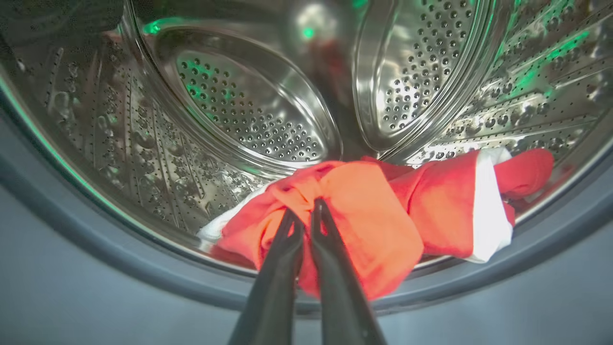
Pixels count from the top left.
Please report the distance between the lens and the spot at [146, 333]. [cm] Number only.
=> 13.6
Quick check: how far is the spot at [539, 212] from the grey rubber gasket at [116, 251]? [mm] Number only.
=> 260
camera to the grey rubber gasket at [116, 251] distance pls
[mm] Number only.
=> 156
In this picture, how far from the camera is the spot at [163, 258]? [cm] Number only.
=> 17.6
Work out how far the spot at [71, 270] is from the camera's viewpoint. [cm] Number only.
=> 12.7
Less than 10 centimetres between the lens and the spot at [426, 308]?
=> No
